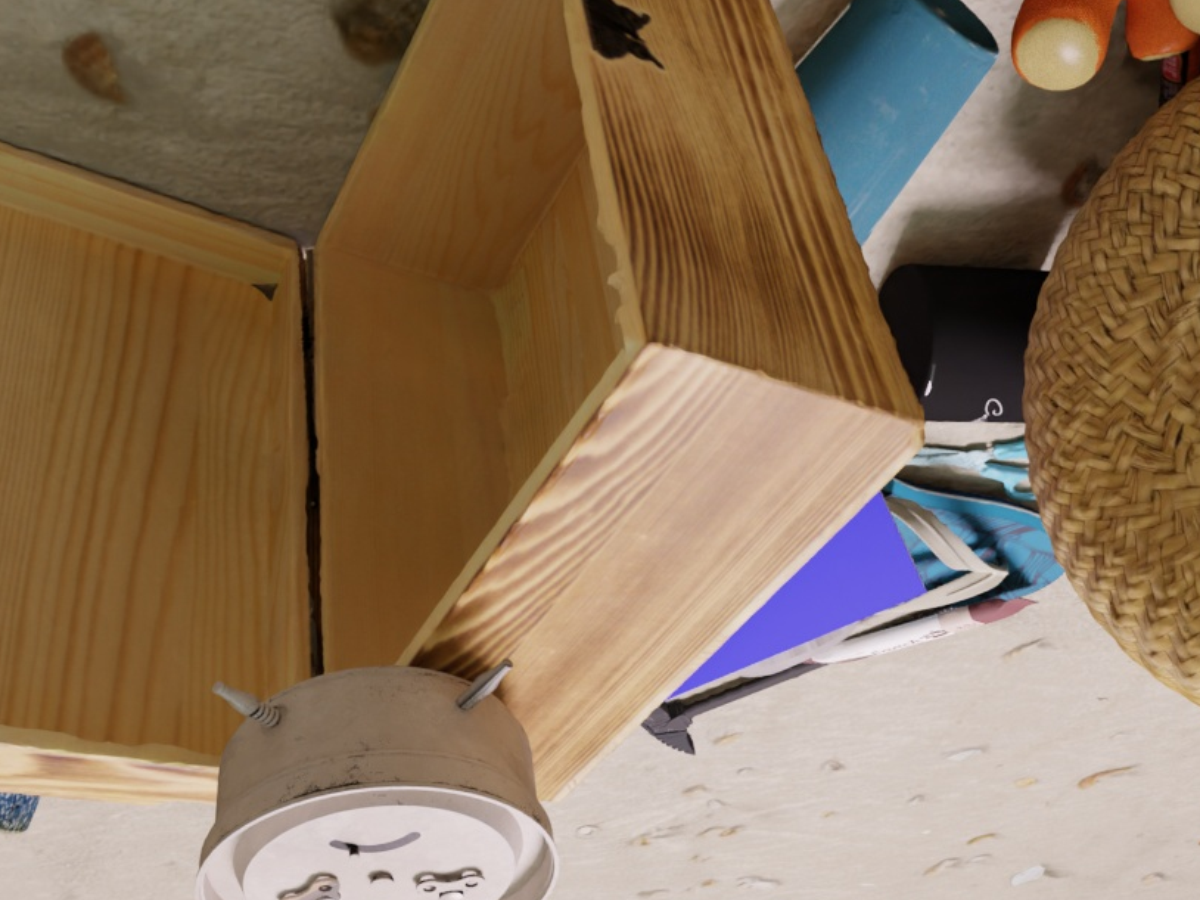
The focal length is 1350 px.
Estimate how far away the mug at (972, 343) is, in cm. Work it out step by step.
Endpoints: (878, 295), (1038, 295)
Actual size ≈ 8.4 cm
Size in the image = 1038 − 878 = 160 px
Distance from the camera = focal length × actual size / size in the image = 1350 × 8.4 / 160 = 70.9 cm
